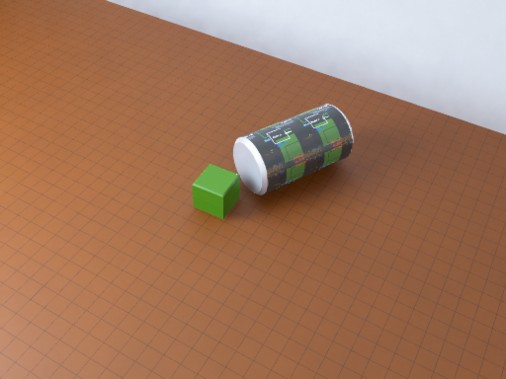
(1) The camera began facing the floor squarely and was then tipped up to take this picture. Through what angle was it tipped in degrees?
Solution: 44
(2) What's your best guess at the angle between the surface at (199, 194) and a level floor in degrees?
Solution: 90
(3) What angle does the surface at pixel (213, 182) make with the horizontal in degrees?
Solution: 0
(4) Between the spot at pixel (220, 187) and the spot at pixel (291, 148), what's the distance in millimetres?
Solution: 84
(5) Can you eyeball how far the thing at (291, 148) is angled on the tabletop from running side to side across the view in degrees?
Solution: 32
